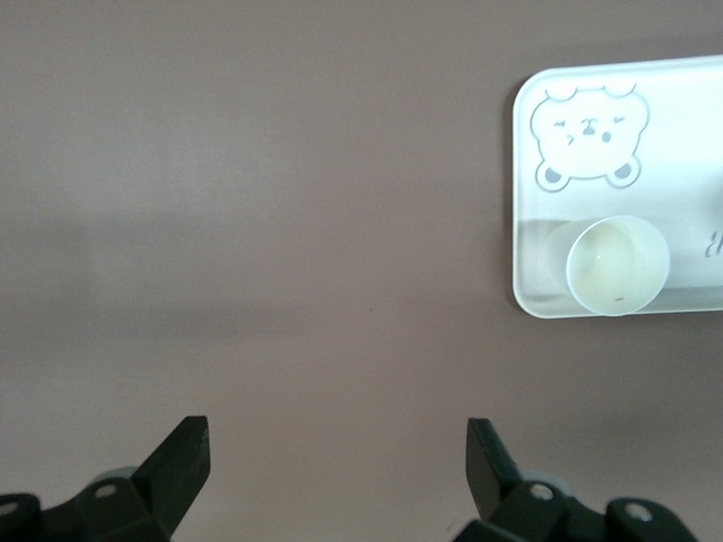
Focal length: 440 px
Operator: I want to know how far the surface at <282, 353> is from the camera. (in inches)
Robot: 17.5 in
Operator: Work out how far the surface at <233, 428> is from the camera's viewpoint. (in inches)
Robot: 18.3 in
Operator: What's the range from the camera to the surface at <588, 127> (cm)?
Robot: 38.6 cm
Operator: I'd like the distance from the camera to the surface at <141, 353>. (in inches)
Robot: 17.9 in
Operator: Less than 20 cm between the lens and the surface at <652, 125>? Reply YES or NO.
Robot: NO
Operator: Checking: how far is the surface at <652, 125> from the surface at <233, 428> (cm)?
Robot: 49.9 cm
